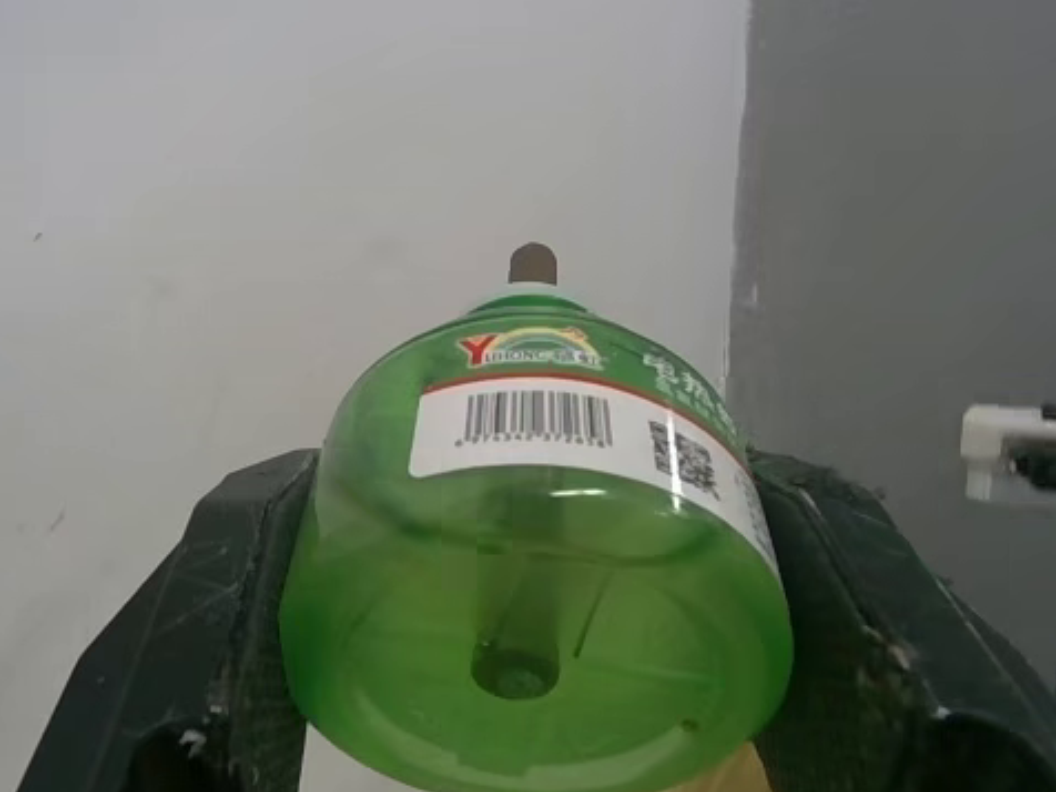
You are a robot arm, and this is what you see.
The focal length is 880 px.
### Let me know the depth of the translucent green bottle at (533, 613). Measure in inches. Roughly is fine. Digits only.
3

